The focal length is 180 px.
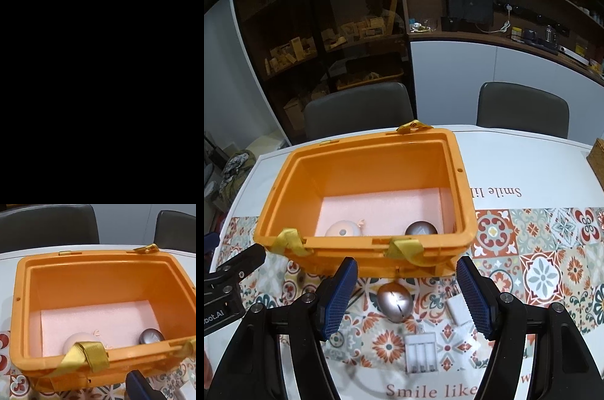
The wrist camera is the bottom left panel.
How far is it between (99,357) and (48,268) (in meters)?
0.180

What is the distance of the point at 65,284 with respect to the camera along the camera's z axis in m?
0.327

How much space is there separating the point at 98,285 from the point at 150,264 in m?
0.112

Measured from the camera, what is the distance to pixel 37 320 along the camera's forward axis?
29.8 centimetres

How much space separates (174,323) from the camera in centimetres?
32.8

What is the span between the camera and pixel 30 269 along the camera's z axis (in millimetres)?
275

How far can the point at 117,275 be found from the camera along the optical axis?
33.7 cm

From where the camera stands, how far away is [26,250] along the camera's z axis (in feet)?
1.709

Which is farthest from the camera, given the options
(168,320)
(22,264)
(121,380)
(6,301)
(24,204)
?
(24,204)

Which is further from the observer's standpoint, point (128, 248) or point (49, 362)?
point (128, 248)

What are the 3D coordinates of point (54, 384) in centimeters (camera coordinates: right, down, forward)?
(-6.7, 13.1, 25.4)

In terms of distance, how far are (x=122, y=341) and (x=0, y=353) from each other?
0.248m

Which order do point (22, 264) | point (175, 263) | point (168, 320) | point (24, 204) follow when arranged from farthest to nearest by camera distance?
1. point (24, 204)
2. point (168, 320)
3. point (175, 263)
4. point (22, 264)

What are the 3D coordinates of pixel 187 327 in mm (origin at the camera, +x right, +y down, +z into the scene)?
(162, 39, 289)

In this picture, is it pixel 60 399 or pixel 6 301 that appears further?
pixel 6 301

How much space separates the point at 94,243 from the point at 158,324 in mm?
382

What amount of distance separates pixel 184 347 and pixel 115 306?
216 millimetres

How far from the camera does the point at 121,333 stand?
0.362m

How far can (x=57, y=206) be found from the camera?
527mm

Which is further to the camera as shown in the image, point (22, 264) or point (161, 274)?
point (161, 274)

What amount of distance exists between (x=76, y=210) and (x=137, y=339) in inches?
17.91

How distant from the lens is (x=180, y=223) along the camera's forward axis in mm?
594

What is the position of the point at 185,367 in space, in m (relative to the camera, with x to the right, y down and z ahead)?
(0.203, 0.134, 0.342)
